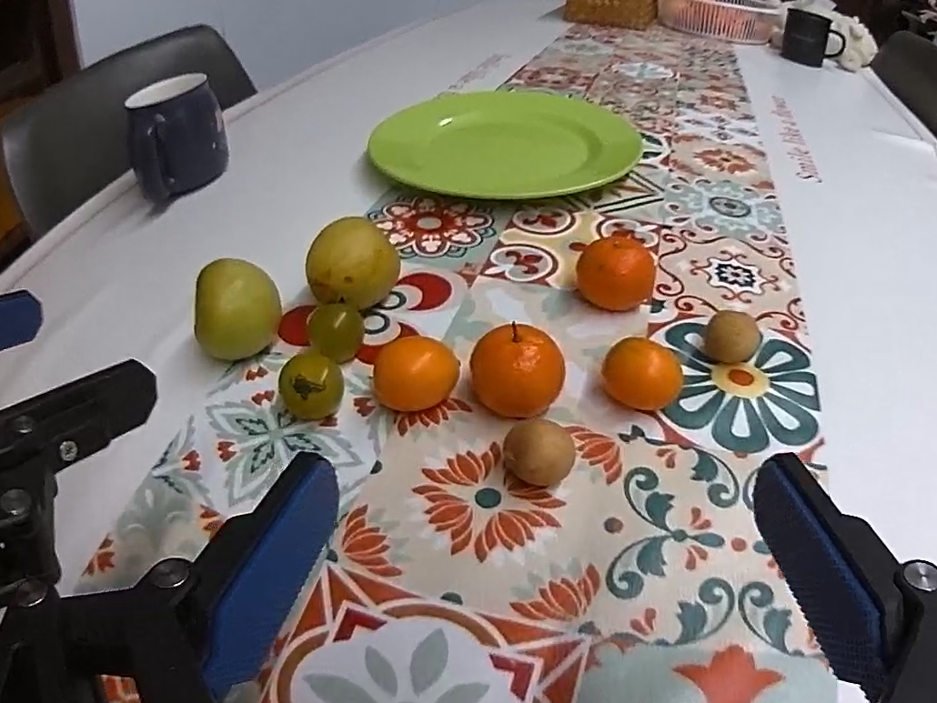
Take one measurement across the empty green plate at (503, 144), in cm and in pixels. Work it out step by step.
Physical size ≈ 21.8 cm
Opposite edges: (367, 145), (643, 145)
Size in the image = 643 - 367 = 276 px
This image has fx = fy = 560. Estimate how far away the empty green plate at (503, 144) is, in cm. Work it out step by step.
Distance = focal length * physical size / size in the image = 560 * 21.8 / 276 = 44.2 cm
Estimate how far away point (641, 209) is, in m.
0.39
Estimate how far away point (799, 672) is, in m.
0.15
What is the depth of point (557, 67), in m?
0.68
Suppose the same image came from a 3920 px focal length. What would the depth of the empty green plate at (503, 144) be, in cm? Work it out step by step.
Distance = focal length * physical size / size in the image = 3920 * 21.8 / 276 = 309.6 cm
